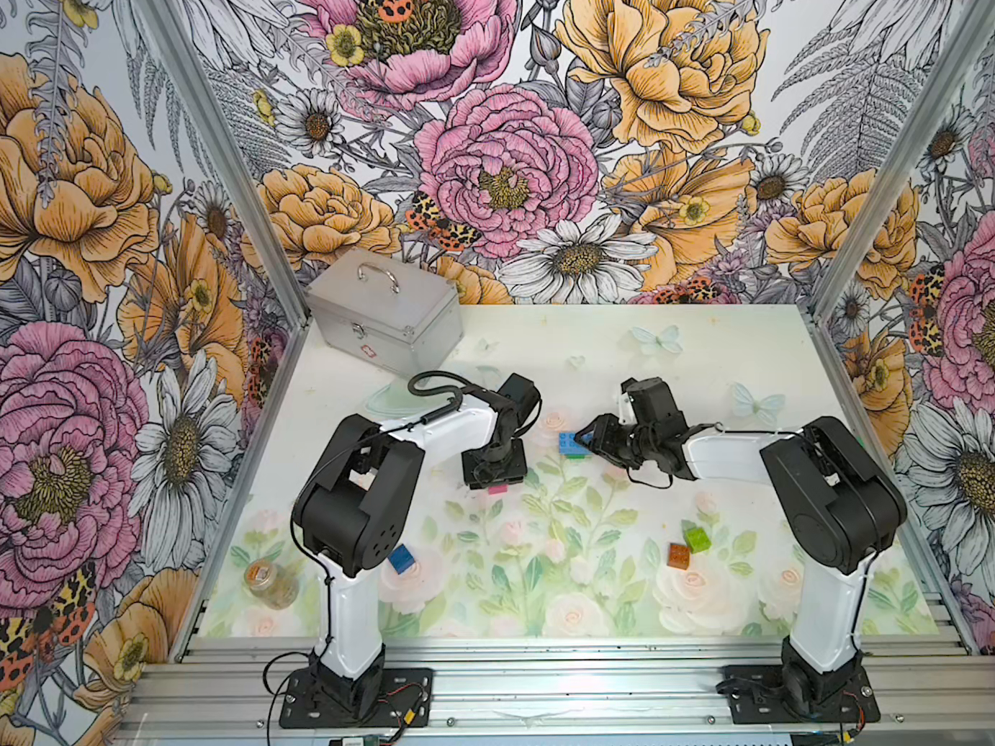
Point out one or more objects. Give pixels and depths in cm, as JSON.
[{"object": "small green circuit board", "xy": [366, 743], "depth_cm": 71.7}, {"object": "aluminium front rail", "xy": [170, 691], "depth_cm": 82.8}, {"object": "silver metal case", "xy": [383, 311], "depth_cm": 102.8}, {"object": "small glass jar", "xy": [276, 586], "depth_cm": 80.8}, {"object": "lime green lego brick", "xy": [698, 538], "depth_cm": 89.0}, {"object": "orange lego brick", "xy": [678, 556], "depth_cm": 86.9}]
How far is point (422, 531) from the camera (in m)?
0.911
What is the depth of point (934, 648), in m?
0.821
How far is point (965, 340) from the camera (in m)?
0.859
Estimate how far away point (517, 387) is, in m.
0.820
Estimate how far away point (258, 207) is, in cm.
104.7
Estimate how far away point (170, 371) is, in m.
0.842
